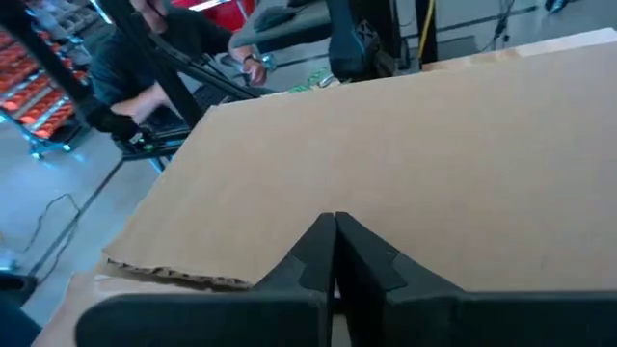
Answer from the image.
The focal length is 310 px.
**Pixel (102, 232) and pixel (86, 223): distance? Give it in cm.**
About 23.9cm.

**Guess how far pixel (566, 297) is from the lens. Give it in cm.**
Around 3.5cm.

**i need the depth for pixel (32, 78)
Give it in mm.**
Around 2745mm.

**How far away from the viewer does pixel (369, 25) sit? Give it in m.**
0.440m, roughly.

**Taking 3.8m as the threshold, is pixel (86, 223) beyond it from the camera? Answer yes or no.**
No

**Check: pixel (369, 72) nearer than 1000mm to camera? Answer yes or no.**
Yes

